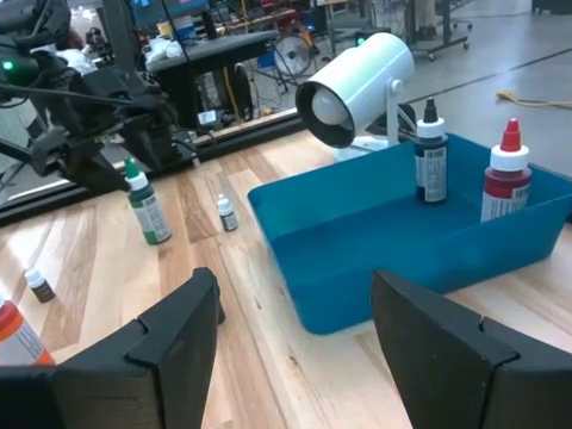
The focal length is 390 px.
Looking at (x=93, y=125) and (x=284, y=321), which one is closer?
(x=284, y=321)

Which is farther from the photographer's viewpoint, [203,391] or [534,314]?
[534,314]

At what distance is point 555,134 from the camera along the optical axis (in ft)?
8.298

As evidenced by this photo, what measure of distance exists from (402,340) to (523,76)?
4.259 m

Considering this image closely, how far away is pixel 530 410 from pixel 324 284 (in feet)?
0.788

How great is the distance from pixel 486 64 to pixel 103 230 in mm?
4318

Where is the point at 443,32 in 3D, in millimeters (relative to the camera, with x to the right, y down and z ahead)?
(1861, -2155, 4701)

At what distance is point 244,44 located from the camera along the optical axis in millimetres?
1300

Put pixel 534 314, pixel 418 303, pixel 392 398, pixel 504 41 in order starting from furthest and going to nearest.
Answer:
pixel 504 41
pixel 534 314
pixel 392 398
pixel 418 303

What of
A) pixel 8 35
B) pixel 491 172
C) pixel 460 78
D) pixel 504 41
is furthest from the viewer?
pixel 504 41

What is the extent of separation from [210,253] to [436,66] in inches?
177.62

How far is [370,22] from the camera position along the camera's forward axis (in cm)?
475.2

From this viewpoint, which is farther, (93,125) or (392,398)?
(93,125)

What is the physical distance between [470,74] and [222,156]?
3757mm

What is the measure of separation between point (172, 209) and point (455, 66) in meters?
4.314

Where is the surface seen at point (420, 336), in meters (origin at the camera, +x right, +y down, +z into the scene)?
(0.028, 0.025, 0.082)

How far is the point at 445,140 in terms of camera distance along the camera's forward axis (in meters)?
0.438

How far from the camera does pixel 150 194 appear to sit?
487 mm

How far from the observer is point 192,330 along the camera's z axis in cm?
7.5

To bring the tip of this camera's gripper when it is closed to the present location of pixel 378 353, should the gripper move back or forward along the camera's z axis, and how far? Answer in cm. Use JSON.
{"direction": "forward", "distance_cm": 19.5}

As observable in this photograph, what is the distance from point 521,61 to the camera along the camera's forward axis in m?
3.842

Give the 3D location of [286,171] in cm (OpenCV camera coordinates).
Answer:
(0.0, -7.2, 64.2)

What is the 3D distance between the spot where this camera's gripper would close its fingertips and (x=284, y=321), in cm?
25.4

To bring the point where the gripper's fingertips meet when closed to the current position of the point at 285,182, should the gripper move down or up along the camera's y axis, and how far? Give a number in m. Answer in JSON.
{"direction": "up", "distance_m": 0.055}

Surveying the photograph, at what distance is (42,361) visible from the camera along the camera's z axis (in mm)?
335

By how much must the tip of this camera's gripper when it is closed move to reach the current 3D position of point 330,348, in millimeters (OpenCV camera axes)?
(33, 90, 206)

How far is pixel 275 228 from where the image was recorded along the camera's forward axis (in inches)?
18.33
